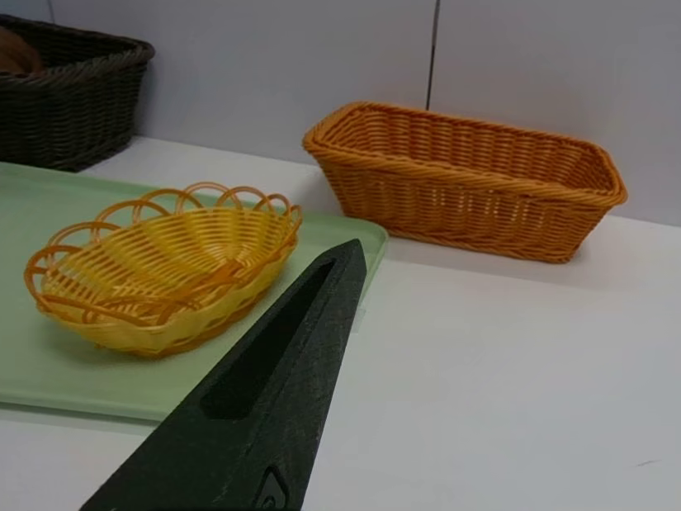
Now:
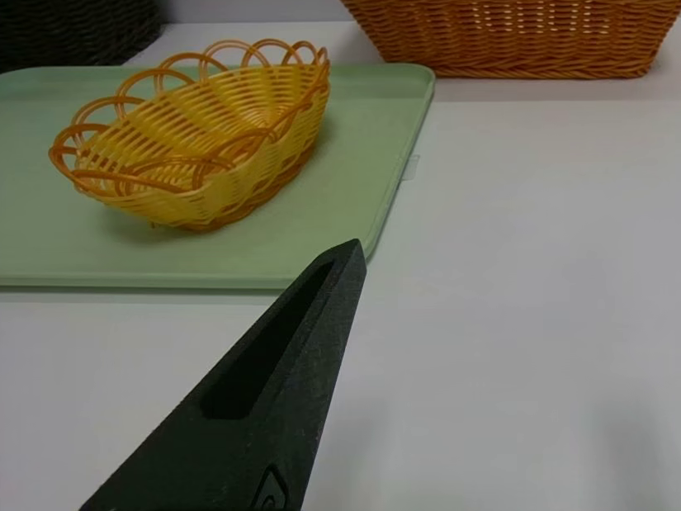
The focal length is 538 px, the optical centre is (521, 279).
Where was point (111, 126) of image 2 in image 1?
[83, 249]
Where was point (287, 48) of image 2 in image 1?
[262, 197]
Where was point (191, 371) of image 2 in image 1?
hidden
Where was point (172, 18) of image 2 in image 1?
[142, 132]
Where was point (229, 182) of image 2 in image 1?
[192, 319]
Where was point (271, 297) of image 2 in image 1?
hidden
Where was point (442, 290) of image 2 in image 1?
[374, 446]
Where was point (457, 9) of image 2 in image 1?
[418, 188]
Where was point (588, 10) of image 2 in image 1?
[526, 208]
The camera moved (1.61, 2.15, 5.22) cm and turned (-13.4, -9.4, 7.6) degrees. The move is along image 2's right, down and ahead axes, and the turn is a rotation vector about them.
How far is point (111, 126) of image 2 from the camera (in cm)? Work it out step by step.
Same point in image 1: (83, 249)
Lens distortion: small
With the camera's turn undone = (83, 249) rotated by (13.4, 9.4, -7.6) degrees = (196, 178)
Disparity in x = 196 - 111 = 85 px
Pixels from centre = 196 - 521 = -325 px
Depth = (focal length * move right - pixels from centre * move ahead) / disparity = (538 * 1.61 - (-325) * 5.22) / 85 = (866.18 - (-1696.5)) / 85 = 2562.68 / 85 = 30.1 cm
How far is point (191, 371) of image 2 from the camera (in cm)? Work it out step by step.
Same point in image 1: hidden, so can't triangulate
Depth ≈ 23.3 cm
